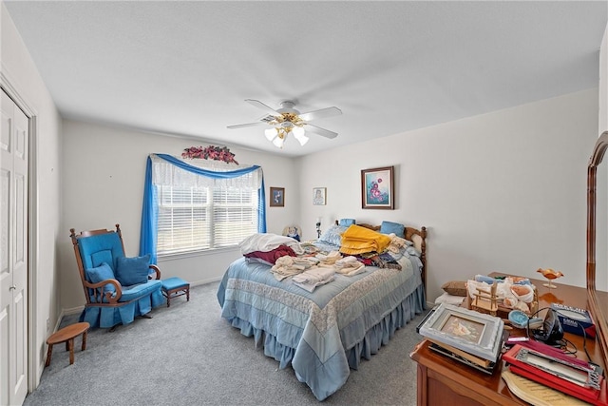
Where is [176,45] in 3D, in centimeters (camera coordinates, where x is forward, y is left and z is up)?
(161, 86, 106)

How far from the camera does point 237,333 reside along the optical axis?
2648 millimetres

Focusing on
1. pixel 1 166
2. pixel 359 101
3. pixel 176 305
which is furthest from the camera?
pixel 176 305

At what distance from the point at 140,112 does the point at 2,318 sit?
7.24 feet

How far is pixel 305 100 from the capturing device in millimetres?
2426

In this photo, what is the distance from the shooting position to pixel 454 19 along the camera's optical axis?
1385 millimetres

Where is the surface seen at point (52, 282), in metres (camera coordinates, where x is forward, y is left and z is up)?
(2.58, 2.70, -0.86)

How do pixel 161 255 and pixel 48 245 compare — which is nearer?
pixel 48 245

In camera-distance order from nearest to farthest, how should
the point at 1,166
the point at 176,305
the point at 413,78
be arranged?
1. the point at 1,166
2. the point at 413,78
3. the point at 176,305

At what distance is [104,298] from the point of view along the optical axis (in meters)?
2.65

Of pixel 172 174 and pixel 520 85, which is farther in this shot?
pixel 172 174

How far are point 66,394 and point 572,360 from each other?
3.02 metres

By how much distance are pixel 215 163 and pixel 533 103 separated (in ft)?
14.3

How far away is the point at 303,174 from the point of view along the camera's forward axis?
5266 millimetres

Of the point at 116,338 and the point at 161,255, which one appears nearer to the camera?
the point at 116,338

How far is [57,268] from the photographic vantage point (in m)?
2.84

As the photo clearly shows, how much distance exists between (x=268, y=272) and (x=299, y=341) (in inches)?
30.4

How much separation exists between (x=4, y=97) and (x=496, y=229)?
4.34 metres

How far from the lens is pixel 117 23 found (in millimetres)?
1418

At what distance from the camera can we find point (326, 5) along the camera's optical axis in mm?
1283

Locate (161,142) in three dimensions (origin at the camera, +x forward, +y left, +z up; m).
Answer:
(3.77, 2.23, 0.95)

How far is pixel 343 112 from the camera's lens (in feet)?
9.15

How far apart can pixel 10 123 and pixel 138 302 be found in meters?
2.22
